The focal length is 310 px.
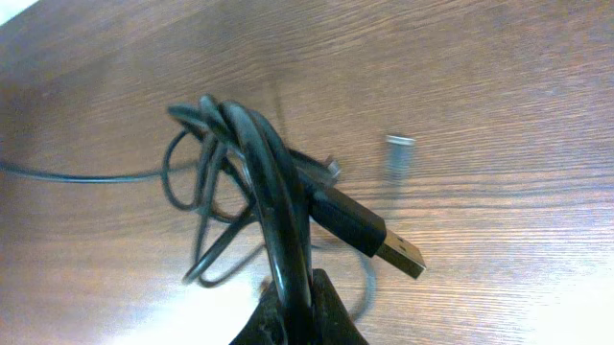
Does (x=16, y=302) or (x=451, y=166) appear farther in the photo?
(x=16, y=302)

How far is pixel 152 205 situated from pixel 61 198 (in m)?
0.221

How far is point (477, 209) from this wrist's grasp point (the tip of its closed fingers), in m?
0.222

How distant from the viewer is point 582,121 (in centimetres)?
23.2

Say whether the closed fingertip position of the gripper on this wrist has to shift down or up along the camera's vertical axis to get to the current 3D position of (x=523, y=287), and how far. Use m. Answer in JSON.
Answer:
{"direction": "down", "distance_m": 0.059}

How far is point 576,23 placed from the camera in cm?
23.4

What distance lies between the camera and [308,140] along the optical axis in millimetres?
329

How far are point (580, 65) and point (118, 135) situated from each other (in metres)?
0.536

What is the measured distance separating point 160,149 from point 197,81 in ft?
0.351

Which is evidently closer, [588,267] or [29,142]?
[588,267]

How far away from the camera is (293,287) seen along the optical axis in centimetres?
7.0

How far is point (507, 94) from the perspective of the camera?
9.96 inches

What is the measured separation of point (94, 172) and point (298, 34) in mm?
387

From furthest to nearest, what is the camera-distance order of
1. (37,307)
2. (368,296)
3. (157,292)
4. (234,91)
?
(37,307) → (157,292) → (234,91) → (368,296)

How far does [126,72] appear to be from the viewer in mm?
454

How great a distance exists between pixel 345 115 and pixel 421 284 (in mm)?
174

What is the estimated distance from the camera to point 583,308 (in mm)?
232

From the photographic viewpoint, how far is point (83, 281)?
49.6 cm

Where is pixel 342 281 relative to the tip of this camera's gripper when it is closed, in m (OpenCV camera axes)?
(0.039, 0.075, 0.218)

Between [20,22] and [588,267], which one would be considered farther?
[20,22]

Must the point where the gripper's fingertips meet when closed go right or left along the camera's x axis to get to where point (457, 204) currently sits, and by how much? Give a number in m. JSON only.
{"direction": "right", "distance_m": 0.133}

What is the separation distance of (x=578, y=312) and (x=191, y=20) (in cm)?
49.3

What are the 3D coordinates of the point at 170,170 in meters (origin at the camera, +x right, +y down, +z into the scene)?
(-0.179, -0.002, 0.414)

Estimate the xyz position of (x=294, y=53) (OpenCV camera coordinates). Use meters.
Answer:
(-0.011, -0.128, 0.336)

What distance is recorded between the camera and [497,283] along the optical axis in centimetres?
25.6

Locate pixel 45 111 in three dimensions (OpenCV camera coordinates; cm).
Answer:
(-45.7, -10.6, 54.5)

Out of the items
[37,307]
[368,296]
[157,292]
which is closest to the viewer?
[368,296]
